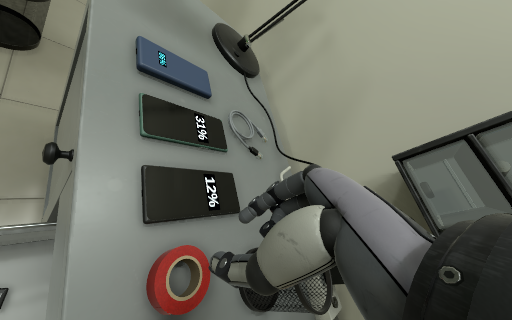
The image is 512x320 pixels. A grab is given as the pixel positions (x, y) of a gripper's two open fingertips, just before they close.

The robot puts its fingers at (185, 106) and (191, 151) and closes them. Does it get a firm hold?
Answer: Yes

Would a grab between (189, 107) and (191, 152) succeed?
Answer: Yes

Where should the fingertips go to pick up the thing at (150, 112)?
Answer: [[184, 105], [191, 152]]

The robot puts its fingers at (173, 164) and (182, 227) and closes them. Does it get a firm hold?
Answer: Yes

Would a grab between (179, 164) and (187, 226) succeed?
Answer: Yes

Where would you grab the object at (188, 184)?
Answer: [[199, 166], [206, 224]]

